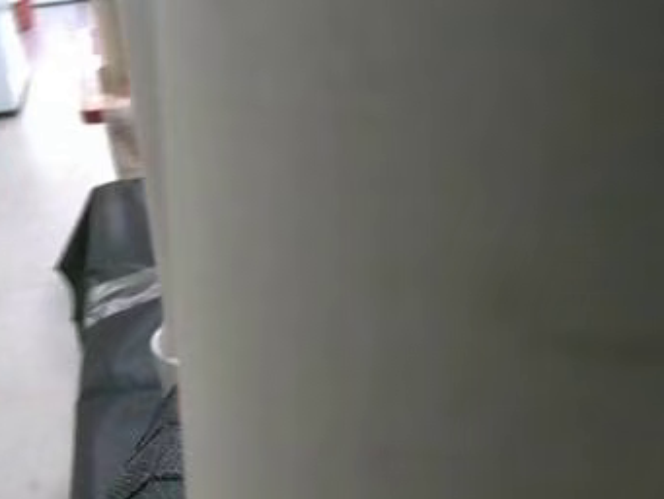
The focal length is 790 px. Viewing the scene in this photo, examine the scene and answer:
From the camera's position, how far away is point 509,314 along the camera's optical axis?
0.179ft

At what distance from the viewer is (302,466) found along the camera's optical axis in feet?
0.203

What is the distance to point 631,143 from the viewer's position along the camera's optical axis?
5.2cm

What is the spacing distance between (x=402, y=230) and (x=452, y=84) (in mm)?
10

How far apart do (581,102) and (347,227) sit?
1.8cm

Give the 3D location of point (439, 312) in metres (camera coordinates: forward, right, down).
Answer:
(0.056, 0.008, 0.005)

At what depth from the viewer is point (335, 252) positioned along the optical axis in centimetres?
5.7

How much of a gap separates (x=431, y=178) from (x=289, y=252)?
12mm

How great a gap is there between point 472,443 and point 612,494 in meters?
0.011

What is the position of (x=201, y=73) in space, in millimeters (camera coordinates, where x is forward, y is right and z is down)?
(59, -10, -13)

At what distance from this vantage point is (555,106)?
5.2 centimetres

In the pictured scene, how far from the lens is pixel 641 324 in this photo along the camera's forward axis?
5.4 cm

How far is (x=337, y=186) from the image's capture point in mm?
56

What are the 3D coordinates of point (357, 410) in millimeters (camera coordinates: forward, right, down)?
(60, 2, 12)

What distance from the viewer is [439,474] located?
0.193 ft

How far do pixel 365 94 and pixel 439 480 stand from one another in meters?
0.029

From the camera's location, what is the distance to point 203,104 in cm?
6.0
